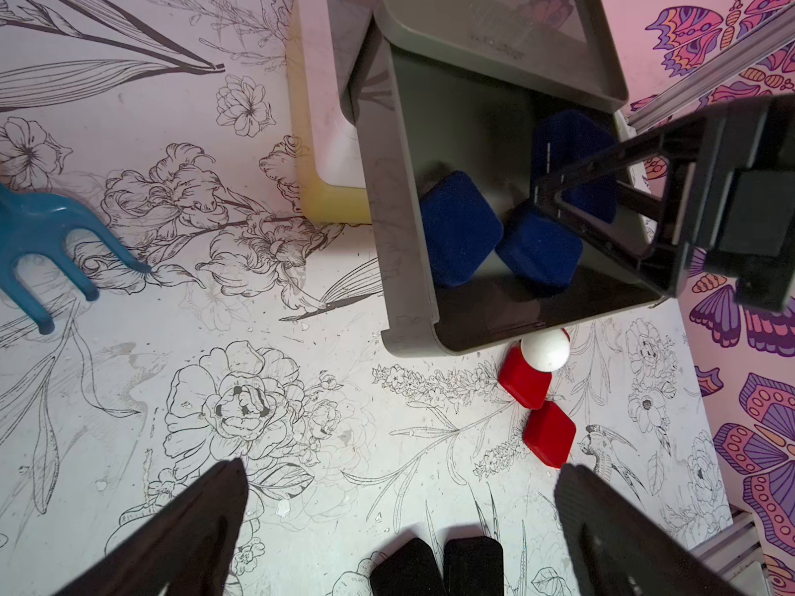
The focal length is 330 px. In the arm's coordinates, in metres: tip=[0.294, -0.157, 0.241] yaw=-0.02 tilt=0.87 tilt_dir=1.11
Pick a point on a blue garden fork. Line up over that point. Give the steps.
Blue garden fork: at (23, 224)
Where the gripper would land: (284, 428)
Error right in the picture ~ -0.195 m
Error up in the picture ~ 0.137 m
Picture right, in the arm's axes = (cos(yaw), sin(yaw)) = (cos(-0.02), sin(-0.02)) = (1.000, -0.020)
Picture up, in the arm's axes = (-sin(yaw), cos(yaw)) = (0.020, 1.000)
Move = error right * picture right + error up * picture up = -0.195 * (1.000, -0.020) + 0.137 * (0.020, 1.000) = (-0.192, 0.141) m
Goal = tip + move = (0.294, -0.157) + (-0.192, 0.141) = (0.102, -0.016) m
Distance to move = sqrt((-0.192)**2 + 0.141**2) = 0.238 m
Lined up to begin with (within 0.02 m)? 0.238 >= 0.02, so no
